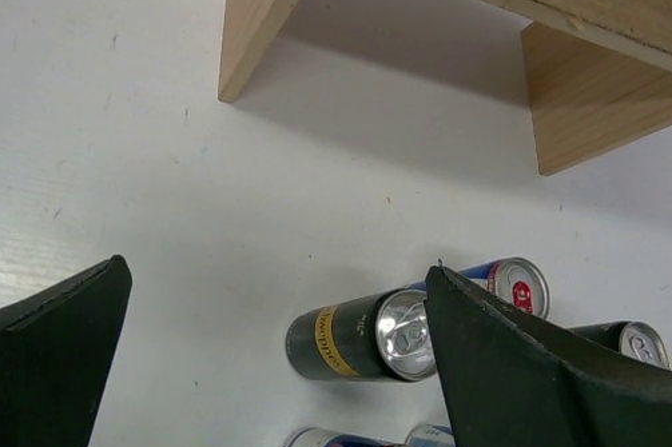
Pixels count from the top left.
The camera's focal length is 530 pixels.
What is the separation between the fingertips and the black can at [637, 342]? 35.6 centimetres
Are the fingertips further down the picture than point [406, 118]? yes
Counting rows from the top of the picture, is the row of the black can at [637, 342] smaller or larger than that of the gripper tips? larger
